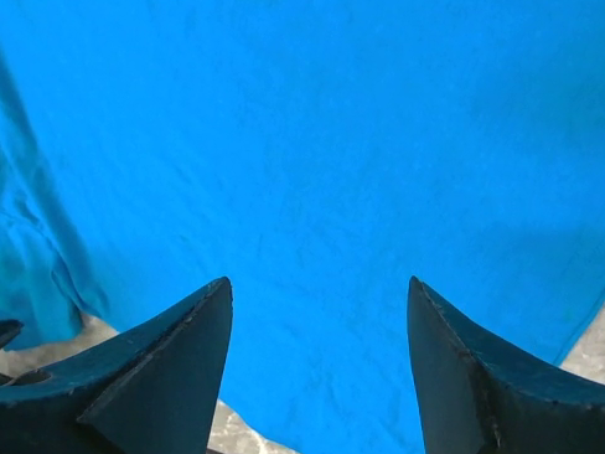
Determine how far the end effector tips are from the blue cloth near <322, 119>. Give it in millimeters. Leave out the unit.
155

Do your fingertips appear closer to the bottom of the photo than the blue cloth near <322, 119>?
yes

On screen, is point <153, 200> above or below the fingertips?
above

